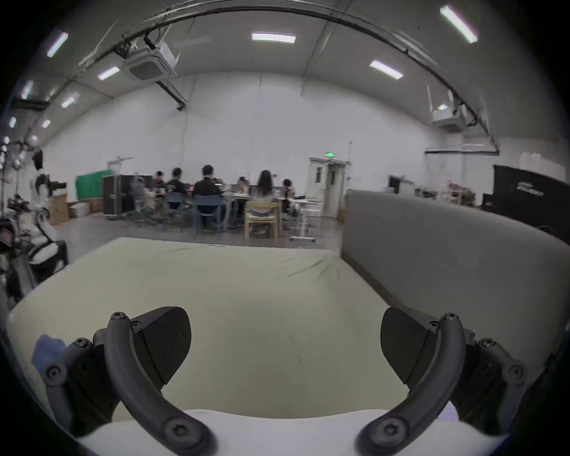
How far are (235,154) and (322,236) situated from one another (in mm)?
3996

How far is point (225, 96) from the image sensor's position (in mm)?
4719

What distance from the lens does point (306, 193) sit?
601.8cm

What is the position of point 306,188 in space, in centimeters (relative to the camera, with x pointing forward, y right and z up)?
(598.7, 77.3, 140.8)

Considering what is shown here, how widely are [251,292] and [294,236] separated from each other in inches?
114.30

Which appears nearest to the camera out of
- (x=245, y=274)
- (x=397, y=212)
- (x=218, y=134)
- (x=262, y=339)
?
(x=262, y=339)

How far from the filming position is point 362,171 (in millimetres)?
6109

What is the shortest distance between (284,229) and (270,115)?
13.464 ft

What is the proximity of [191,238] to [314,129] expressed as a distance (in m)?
5.363

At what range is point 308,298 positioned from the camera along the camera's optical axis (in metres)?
0.732

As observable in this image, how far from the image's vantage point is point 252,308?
2.082 ft

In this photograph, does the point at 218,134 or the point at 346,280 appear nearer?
the point at 346,280

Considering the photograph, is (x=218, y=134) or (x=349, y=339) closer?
(x=349, y=339)

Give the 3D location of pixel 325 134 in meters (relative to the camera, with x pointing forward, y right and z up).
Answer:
(5.568, 1.472, 3.433)

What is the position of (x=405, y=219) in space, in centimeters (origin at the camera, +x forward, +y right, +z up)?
(65.2, 54.3, 4.1)

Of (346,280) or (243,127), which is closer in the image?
(346,280)

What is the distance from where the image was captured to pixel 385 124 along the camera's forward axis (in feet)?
18.692

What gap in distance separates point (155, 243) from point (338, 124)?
671.0 cm

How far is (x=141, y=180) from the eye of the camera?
9.172 feet

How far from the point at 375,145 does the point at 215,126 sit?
6202mm

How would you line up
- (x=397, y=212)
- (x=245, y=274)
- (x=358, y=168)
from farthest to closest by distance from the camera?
(x=358, y=168) → (x=245, y=274) → (x=397, y=212)

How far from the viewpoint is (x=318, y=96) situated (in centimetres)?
514.8

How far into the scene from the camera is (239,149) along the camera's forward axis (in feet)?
17.466
